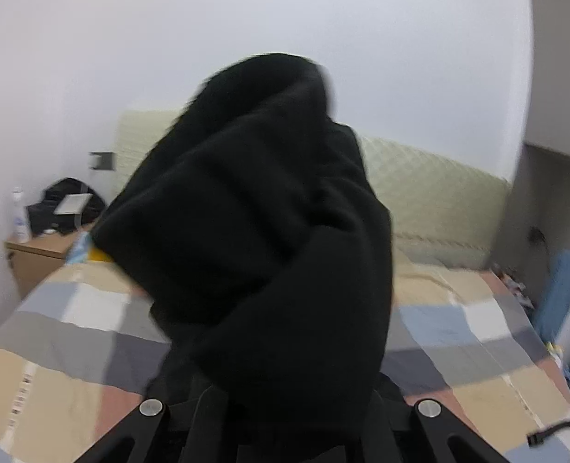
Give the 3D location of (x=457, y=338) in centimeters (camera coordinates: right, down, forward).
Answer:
(54.7, 33.1, 73.6)

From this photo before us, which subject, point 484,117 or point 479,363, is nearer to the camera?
point 479,363

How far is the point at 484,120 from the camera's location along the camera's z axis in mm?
1041

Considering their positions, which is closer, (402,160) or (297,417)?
(297,417)

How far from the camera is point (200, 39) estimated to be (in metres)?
0.94

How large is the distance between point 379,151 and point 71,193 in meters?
1.40

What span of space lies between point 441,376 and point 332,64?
3.742 ft

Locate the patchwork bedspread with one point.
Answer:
[40,374]

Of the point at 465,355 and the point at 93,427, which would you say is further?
the point at 465,355

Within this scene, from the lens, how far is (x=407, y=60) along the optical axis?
3.176 feet

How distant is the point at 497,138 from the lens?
1.07 meters

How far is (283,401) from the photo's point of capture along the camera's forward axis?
59 millimetres

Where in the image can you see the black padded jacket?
(267, 217)

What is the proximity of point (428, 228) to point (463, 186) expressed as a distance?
0.845 feet

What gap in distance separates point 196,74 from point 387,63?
778 mm

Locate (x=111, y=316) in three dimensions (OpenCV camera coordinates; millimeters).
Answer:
(-457, 214, 623)

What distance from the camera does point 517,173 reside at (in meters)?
1.05

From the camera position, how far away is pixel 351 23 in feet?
3.01

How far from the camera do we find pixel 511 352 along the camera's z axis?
26.35 inches
